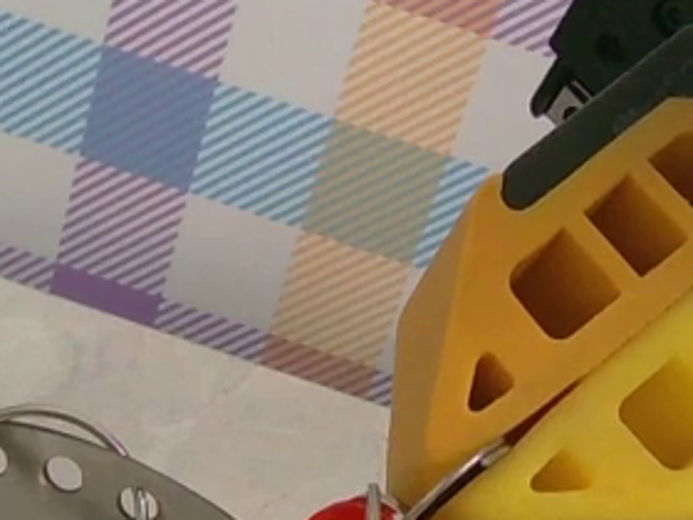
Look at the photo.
Q1. in the picture how much farther away the point at (164, 132) is than the point at (654, 73)
(Unit: inches)
A1. 23.6

Q2. What depth would a depth sensor at the camera report for the point at (122, 28) (inches)?
A2. 27.6

Q3. Say which is nearer to the lens: the point at (219, 417) or the point at (548, 479).
A3. point at (548, 479)

Q4. Is the point at (112, 115) more distant from the camera than 40 inches?
A4. No

Q5. From where this photo was taken, how far away is the point at (315, 263) (inches)?
A5. 29.0

